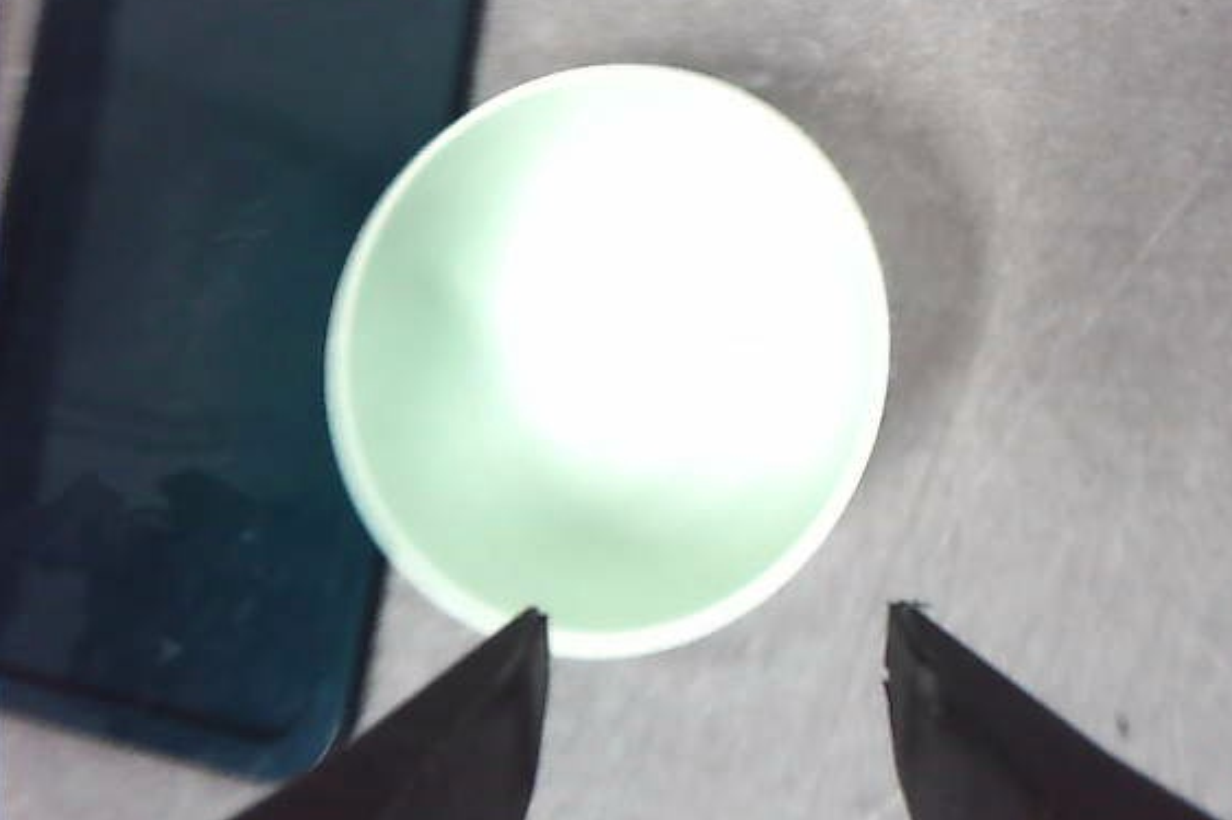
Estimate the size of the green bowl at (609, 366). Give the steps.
Actual span ~ 13.8 cm
Edges: (607, 66), (607, 657)
Span in the image = 657 - 66 = 591 px
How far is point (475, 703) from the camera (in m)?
0.10
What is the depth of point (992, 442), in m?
0.26
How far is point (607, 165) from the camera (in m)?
0.27
